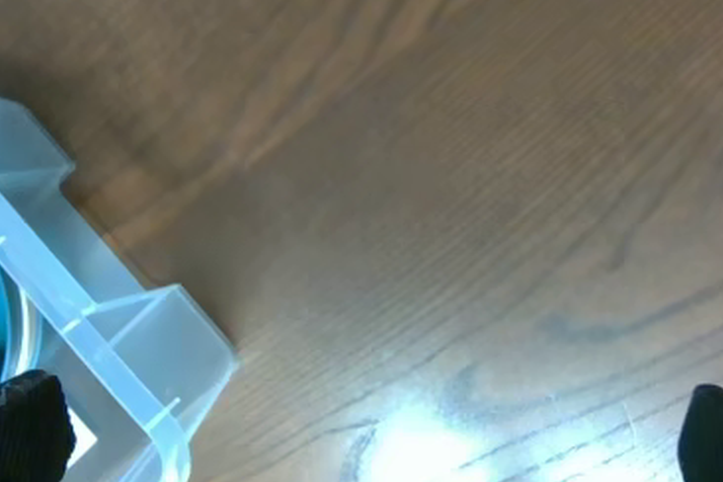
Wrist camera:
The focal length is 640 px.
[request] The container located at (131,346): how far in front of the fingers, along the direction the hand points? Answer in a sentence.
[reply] The fingertips would come level with the container located at (131,346) after a forward move of 18.3 centimeters.
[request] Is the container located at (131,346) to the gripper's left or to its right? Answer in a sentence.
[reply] To center on the container located at (131,346), the arm must translate left.
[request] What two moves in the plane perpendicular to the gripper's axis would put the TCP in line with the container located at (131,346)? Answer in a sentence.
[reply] To line the gripper up with the container located at (131,346) in its own frame, it should move 11.6 centimeters to the left and 12.6 centimeters down.
